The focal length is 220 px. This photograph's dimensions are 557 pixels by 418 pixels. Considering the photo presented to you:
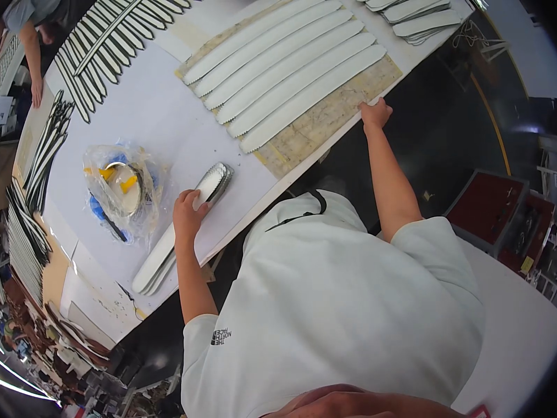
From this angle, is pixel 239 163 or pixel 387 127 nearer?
pixel 239 163

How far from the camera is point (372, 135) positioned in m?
0.45

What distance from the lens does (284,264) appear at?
34.7cm

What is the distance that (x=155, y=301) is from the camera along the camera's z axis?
66.7cm

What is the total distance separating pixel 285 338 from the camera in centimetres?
20.6

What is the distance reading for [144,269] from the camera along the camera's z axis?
62.5 centimetres

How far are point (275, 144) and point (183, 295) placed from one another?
45.1cm

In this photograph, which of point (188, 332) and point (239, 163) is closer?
point (188, 332)

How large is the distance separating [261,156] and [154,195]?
1.044 ft

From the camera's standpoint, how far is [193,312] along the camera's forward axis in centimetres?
42.0

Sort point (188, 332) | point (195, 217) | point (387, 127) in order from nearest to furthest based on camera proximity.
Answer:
point (188, 332) → point (195, 217) → point (387, 127)

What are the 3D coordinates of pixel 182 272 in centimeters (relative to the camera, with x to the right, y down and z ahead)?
(-21.9, 14.8, 44.7)

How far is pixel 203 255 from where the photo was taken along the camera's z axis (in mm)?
634

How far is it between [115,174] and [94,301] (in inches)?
27.42

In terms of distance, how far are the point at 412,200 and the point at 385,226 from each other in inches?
3.08

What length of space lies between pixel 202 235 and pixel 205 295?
0.21 meters

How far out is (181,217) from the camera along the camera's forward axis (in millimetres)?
480

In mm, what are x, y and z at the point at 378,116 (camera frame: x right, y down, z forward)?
(255, -229, 464)

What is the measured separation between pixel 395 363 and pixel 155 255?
70.1 cm

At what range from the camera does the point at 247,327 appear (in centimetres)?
24.0

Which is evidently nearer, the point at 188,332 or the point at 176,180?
the point at 188,332

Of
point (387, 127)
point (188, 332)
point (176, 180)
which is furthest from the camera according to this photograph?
point (387, 127)

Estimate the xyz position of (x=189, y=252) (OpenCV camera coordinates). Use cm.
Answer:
(-20.9, 10.5, 47.2)
